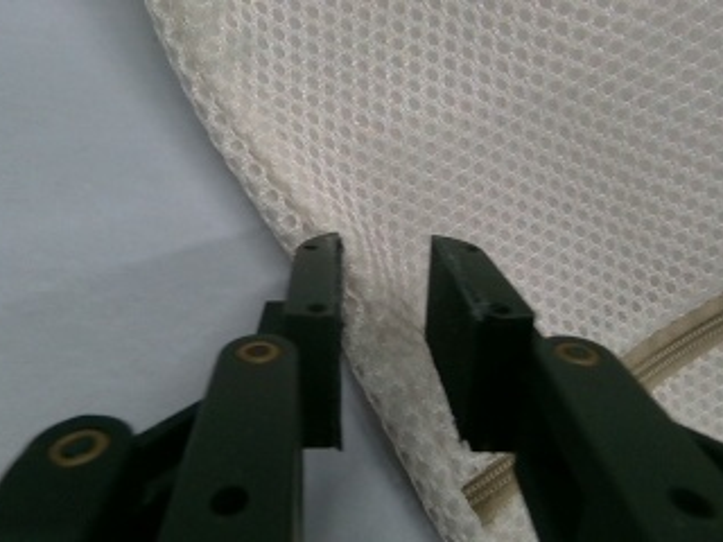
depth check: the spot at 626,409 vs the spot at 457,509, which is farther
The spot at 457,509.
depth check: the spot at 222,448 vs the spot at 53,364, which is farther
The spot at 53,364.
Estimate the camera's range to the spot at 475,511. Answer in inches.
4.1 inches.
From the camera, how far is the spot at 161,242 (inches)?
4.4 inches.
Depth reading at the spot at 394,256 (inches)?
4.5 inches.
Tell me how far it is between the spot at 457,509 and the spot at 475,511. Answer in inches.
0.2 inches.
